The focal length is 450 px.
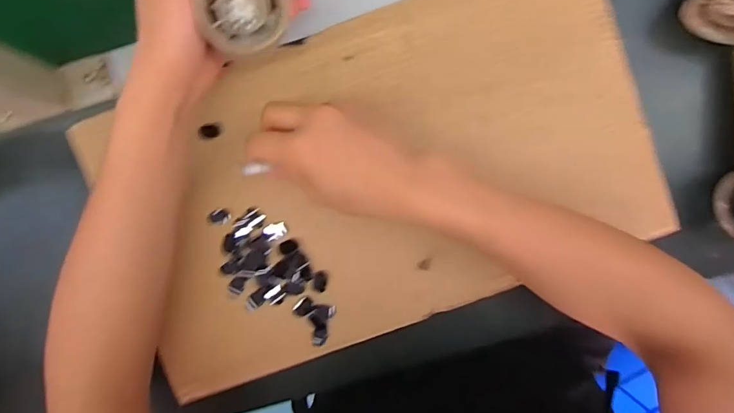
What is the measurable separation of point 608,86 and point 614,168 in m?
0.070

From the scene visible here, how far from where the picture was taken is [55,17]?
45.7cm

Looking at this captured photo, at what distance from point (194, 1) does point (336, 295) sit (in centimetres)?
25.7

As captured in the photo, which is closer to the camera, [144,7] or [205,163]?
[144,7]

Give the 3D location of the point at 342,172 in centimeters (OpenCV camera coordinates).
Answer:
(-1.7, -2.4, 31.6)

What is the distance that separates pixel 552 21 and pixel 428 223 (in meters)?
0.200

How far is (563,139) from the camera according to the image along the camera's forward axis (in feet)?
1.292

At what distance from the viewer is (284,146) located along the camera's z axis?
31.2 centimetres

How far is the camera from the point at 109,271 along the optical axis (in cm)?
31.1

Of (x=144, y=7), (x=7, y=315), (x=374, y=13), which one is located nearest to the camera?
(x=144, y=7)

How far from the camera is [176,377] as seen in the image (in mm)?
401

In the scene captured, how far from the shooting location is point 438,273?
1.317 feet

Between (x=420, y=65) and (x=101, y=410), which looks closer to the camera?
(x=101, y=410)

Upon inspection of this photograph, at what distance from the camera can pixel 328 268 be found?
403mm

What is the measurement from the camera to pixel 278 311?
0.403 meters

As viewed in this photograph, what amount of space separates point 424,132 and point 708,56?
0.255 m

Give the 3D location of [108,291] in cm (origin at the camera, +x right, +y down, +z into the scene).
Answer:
(-18.4, 6.0, 31.0)

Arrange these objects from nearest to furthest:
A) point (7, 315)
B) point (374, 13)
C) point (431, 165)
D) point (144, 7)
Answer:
point (144, 7) < point (431, 165) < point (374, 13) < point (7, 315)

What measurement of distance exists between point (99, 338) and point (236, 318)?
0.394 ft

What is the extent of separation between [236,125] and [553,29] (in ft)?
0.920

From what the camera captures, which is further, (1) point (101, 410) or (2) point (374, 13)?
(2) point (374, 13)

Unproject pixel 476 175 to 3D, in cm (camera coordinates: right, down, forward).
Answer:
(9.5, -2.7, 39.6)

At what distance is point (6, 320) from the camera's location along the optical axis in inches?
16.76
